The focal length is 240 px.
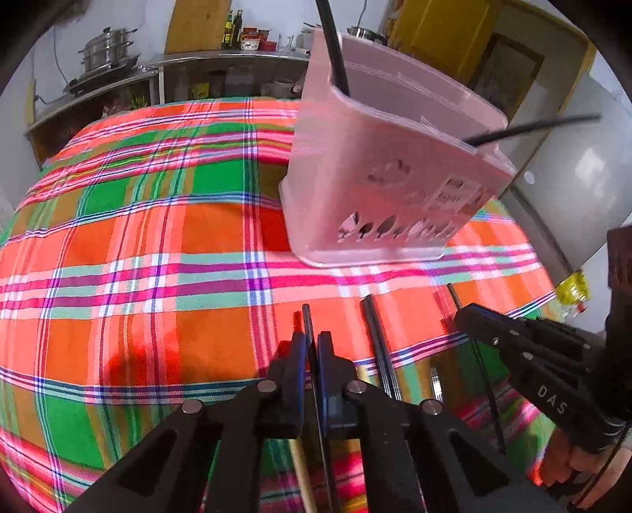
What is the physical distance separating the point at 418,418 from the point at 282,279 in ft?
0.368

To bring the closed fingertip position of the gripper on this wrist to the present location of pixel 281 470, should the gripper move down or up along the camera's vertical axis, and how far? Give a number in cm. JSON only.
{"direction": "down", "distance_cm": 6.4}

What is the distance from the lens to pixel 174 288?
0.129 m

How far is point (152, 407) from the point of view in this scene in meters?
0.093

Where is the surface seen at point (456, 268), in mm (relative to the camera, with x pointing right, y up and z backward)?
(133, 7, -199)

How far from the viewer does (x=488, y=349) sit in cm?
16.0

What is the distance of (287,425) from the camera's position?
67 millimetres

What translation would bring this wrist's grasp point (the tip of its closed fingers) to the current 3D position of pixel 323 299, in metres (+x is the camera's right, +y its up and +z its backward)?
(0.006, 0.020, -0.021)

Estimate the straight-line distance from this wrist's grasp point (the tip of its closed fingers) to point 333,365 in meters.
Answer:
0.038

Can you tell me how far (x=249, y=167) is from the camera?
0.633 feet

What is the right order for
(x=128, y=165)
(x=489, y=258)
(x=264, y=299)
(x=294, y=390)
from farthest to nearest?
(x=489, y=258) → (x=128, y=165) → (x=264, y=299) → (x=294, y=390)

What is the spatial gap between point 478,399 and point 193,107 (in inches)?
20.36

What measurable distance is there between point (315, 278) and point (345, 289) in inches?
0.82

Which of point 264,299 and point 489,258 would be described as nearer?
point 264,299

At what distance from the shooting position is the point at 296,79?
3.603 ft

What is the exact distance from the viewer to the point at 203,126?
0.233m

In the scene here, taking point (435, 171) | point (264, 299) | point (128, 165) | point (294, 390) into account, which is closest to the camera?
point (294, 390)

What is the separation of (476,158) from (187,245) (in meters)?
0.187

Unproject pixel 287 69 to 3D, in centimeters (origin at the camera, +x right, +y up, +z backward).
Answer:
(-15.0, 121.2, -103.0)

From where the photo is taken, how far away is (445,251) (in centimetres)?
20.9

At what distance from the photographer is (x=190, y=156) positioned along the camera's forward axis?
18.8cm

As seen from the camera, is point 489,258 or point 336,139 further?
point 489,258

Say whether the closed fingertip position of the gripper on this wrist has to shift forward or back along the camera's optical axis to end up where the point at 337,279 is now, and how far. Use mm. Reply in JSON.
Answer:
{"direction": "forward", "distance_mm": 32}

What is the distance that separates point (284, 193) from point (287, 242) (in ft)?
0.147

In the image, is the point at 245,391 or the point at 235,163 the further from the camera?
the point at 235,163

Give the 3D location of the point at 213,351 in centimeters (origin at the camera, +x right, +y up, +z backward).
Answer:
(-5.4, -4.0, -11.9)

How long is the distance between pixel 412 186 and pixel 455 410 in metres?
0.150
